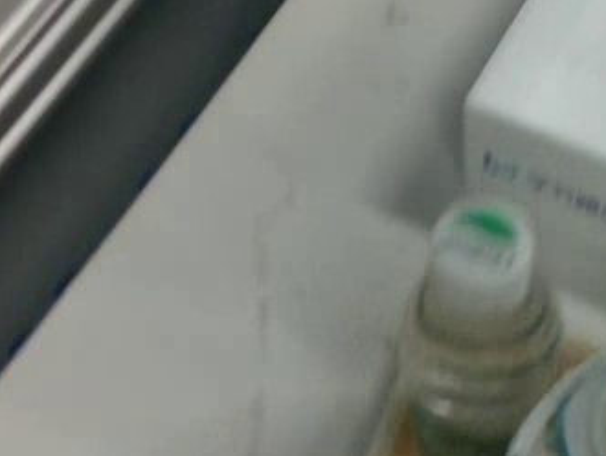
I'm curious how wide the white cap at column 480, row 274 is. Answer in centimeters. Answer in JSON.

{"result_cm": 3.1}

